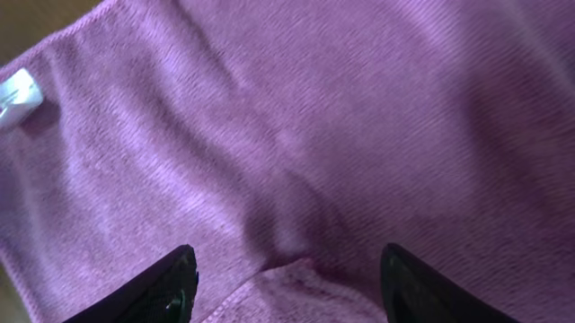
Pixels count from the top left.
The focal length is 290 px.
- How far is the surface at (336, 77) away from the surface at (233, 71)?
- 5 centimeters
- Depth of the surface at (450, 180) from the viewer?
- 13 centimeters
- Tell me the distance between the camera and the surface at (361, 42).
- 13 centimeters
- How far does the camera sit from the surface at (336, 77)?
- 13 centimeters
- how far away is the surface at (450, 180) from the surface at (508, 23)
- 7 centimeters
